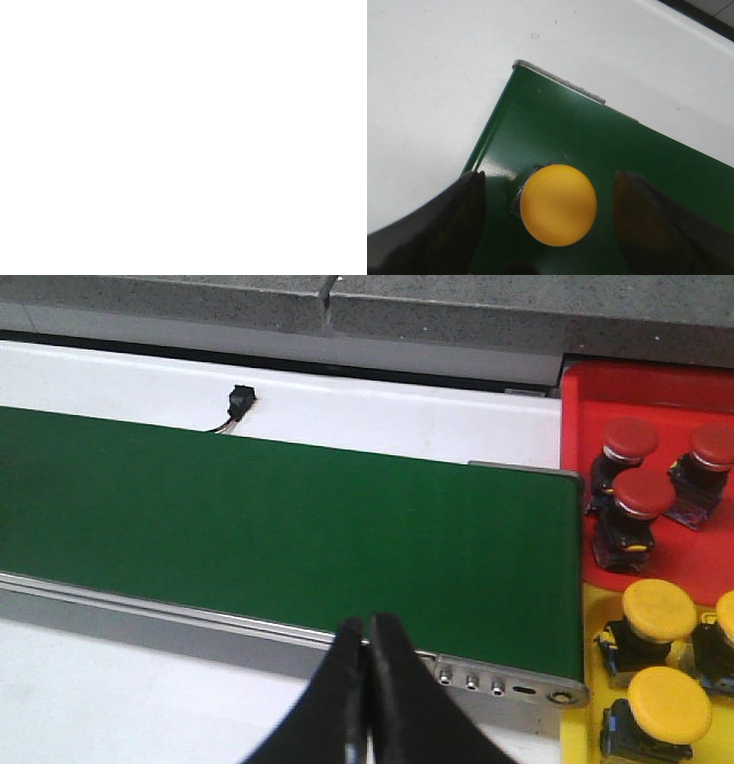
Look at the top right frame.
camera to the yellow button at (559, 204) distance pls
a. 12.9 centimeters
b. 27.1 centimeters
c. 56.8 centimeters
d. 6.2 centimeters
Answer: a
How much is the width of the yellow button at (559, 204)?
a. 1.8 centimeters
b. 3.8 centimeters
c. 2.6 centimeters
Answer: b
